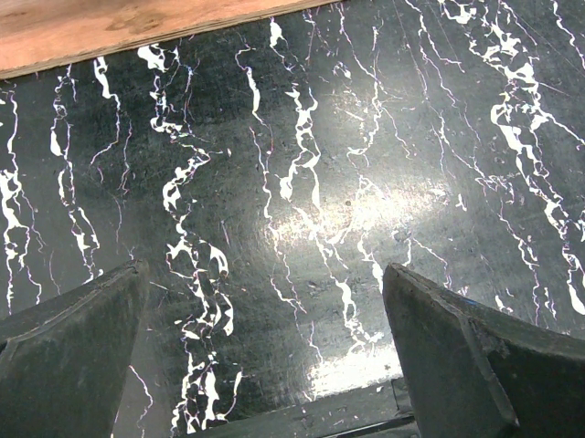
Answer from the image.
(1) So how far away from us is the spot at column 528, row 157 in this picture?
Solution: About 38.0 centimetres
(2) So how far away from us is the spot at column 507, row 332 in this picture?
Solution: About 8.4 centimetres
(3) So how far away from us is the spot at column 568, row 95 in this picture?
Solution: About 39.5 centimetres
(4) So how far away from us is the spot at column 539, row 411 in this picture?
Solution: About 6.9 centimetres
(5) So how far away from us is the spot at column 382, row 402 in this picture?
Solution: About 34.2 centimetres
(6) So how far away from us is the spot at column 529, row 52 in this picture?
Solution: About 40.3 centimetres
